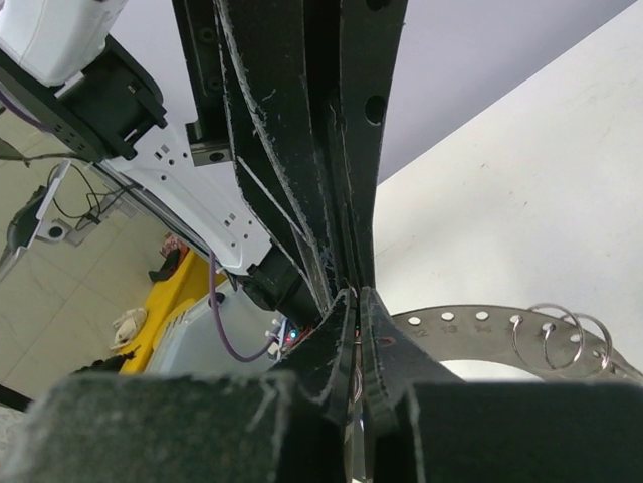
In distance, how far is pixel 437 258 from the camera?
53.5cm

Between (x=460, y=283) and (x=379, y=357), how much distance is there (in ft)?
1.371

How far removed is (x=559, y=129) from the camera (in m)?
0.534

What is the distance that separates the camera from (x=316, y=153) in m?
0.141

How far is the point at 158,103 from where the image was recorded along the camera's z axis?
46.5cm

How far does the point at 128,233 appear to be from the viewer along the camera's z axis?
3450mm

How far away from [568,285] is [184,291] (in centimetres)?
280.5

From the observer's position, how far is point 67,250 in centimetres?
296.7

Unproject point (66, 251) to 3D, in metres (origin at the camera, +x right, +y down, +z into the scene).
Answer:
(-1.640, 0.063, 2.967)

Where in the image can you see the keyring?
[484, 324]

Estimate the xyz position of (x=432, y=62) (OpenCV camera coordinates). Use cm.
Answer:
(18.7, -29.8, 71.1)

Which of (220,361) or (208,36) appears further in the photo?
(220,361)

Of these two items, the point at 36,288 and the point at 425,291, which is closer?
the point at 425,291

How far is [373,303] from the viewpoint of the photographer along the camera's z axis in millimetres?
125

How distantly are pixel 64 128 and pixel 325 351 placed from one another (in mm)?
428

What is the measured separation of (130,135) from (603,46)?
642mm

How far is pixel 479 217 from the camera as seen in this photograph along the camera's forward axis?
1.737 feet

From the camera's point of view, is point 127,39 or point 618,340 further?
point 127,39
